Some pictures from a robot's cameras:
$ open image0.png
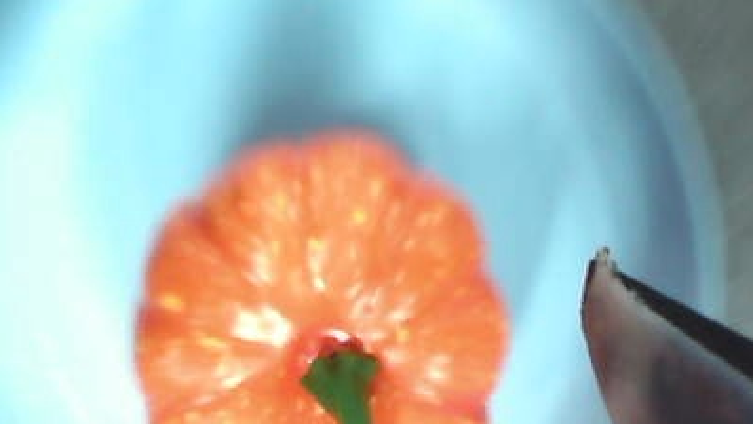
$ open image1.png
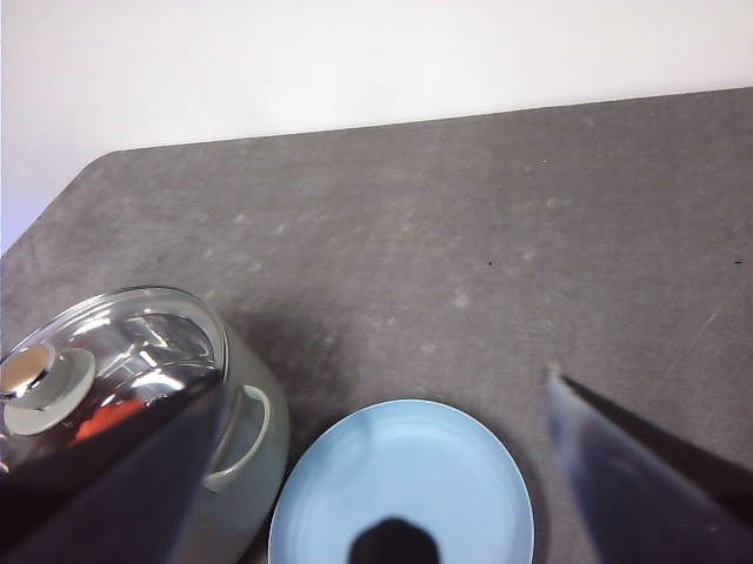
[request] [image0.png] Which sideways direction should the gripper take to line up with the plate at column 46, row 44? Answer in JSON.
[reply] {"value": "left"}
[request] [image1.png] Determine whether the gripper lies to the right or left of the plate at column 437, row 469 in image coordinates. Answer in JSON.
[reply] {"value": "left"}
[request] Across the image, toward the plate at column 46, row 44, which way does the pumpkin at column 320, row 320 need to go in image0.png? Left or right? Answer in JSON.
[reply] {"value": "left"}
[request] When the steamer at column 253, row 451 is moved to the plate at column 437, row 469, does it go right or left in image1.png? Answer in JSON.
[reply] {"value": "right"}
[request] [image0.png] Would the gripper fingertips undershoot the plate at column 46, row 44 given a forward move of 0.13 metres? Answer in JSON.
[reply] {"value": false}
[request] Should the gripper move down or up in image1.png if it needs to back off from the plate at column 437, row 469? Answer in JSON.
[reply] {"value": "up"}
